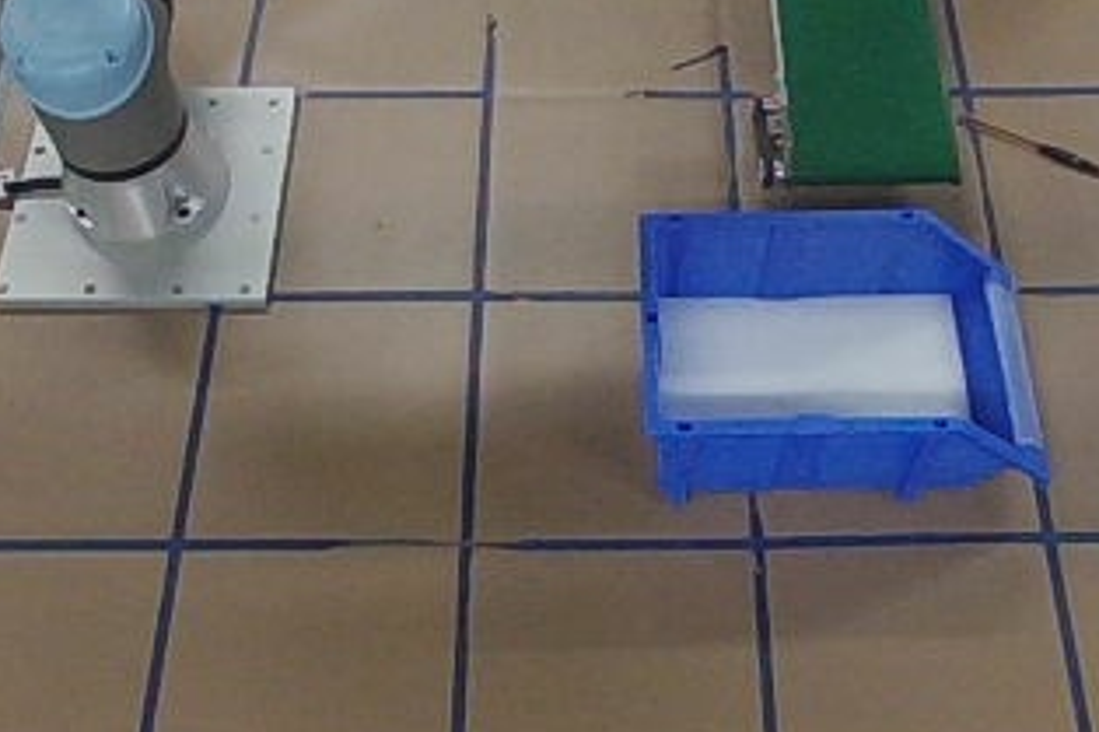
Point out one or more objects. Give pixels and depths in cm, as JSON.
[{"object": "red black conveyor wire", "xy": [1058, 155], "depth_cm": 125.6}, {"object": "green conveyor belt", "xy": [862, 85], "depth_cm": 121.1}, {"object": "white foam pad right bin", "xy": [715, 355], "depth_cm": 111.3}]
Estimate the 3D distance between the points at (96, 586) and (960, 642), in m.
0.695
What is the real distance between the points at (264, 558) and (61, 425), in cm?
22.7
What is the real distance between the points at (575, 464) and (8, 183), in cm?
61.4
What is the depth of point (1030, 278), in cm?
118.4
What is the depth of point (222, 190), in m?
1.208
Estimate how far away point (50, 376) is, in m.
1.145
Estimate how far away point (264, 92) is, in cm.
129.2
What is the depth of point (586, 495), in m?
1.085
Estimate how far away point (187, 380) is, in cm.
114.3
